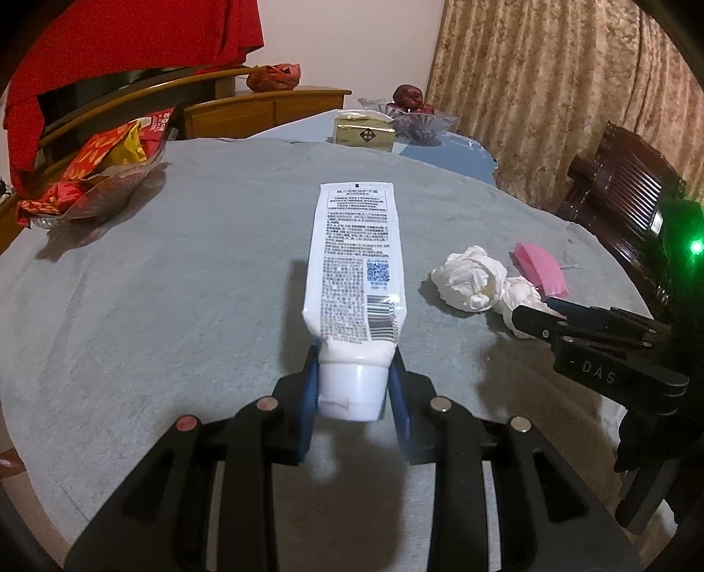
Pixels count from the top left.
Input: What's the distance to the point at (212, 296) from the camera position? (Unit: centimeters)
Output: Close to 19.1 centimeters.
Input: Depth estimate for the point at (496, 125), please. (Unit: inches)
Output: It's 64.6 inches away.
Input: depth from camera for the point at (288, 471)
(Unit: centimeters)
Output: Looks like 11.5 centimeters.
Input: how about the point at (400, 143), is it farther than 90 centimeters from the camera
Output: no
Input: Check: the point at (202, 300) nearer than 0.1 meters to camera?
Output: no
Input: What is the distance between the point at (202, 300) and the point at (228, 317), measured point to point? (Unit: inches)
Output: I'd say 1.2 inches.
